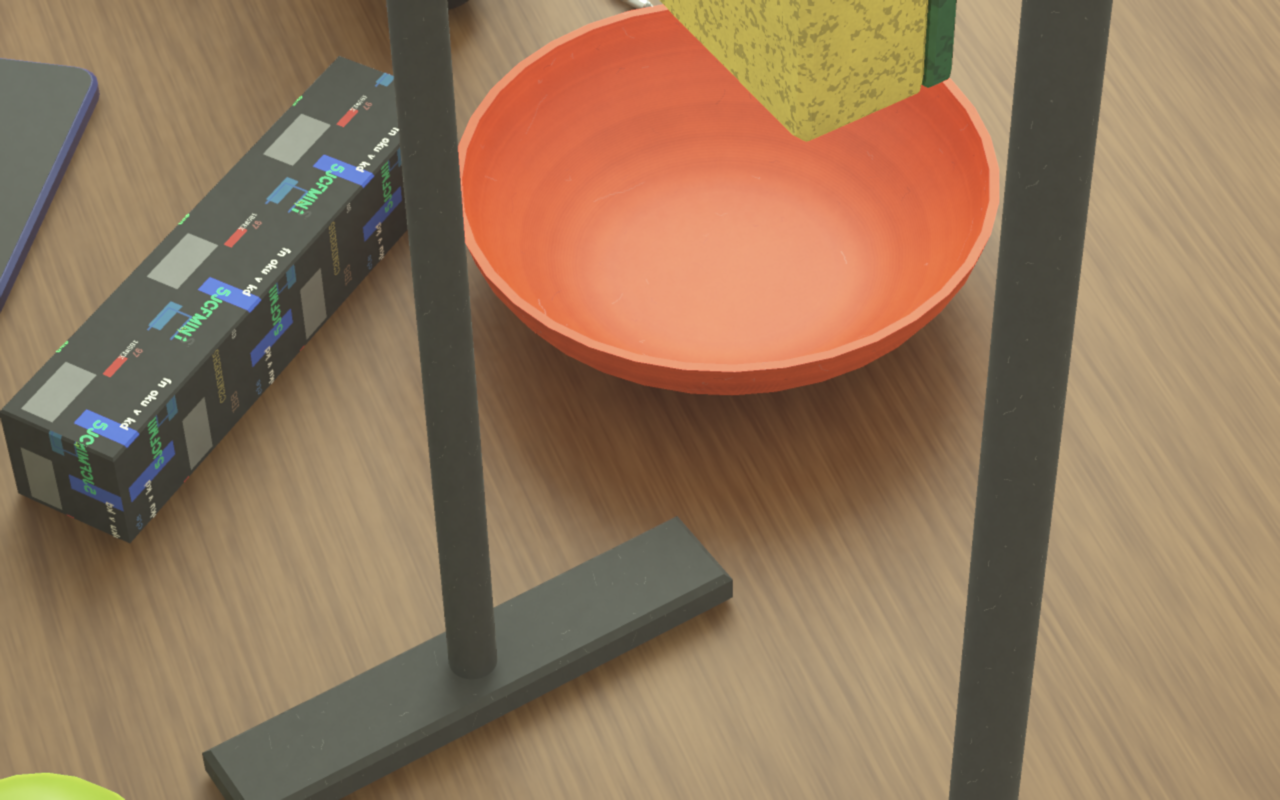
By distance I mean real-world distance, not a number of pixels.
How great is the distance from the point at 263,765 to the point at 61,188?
267 mm

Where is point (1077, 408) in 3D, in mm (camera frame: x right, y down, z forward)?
(137, 3, 999)

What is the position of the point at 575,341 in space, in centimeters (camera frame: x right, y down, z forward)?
(-1.9, -1.8, 96.3)

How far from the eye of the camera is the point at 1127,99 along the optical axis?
3.603ft

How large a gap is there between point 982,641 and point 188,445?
423 millimetres

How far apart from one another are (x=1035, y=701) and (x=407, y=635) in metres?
0.184

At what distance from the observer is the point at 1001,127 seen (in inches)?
42.88

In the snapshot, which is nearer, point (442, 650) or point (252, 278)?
point (442, 650)

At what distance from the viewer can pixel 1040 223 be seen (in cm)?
52.5

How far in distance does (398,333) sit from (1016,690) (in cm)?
44.3

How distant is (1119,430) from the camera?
3.256 feet

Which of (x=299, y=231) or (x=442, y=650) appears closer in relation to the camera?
(x=442, y=650)

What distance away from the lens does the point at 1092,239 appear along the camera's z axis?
3.448 feet

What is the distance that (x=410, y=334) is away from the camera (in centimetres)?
102.6

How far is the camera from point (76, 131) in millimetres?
1085

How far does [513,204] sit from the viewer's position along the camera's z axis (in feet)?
3.408

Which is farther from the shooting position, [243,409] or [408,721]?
[243,409]

